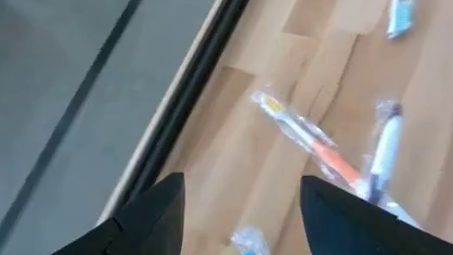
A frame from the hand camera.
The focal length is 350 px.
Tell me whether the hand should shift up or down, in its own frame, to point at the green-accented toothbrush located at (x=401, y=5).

up

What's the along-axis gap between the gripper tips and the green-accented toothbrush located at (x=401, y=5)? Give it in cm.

23.9 centimeters

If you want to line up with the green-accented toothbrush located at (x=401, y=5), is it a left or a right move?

right

